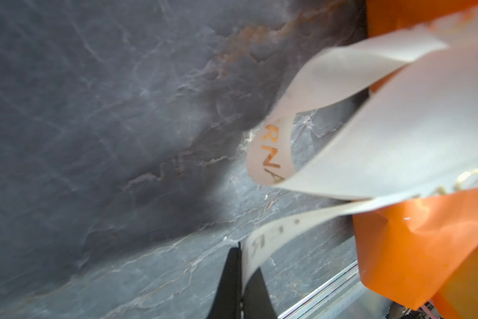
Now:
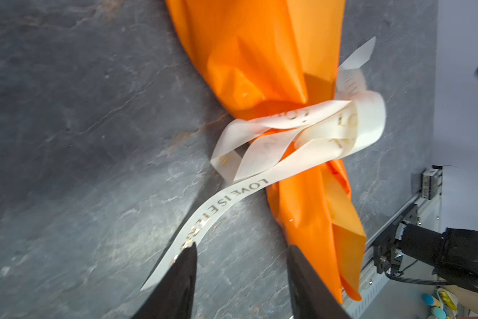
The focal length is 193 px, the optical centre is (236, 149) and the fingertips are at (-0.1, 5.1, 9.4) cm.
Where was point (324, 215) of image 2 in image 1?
[477, 224]
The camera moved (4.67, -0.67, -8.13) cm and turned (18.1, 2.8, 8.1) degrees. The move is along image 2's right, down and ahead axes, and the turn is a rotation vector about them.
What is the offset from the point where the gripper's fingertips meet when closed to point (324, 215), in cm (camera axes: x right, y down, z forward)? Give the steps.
Match in image 1: (477, 224)
Lens distortion: small
Without the rotation = (477, 224) rotated by (-18.1, -2.8, -8.1) degrees = (502, 257)
Disparity in x = 502 − 324 = 178 px
Pixels from centre = 502 − 236 = 266 px
Depth = (focal length × move right − pixels from centre × move ahead) ÷ disparity = (193 × 4.67 − 266 × (-8.13)) ÷ 178 = (901.31 − (-2162.58)) ÷ 178 = 3063.89 ÷ 178 = 17.2 cm
Right of the camera ≈ 7.8 cm
Down from the camera ≈ 5.5 cm
Offset = (right, down, depth) − fingertips = (7.8, 5.5, 17.2) − (-0.1, 5.1, 9.4) = (7.9, 0.4, 7.8) cm
Between the fingers? no
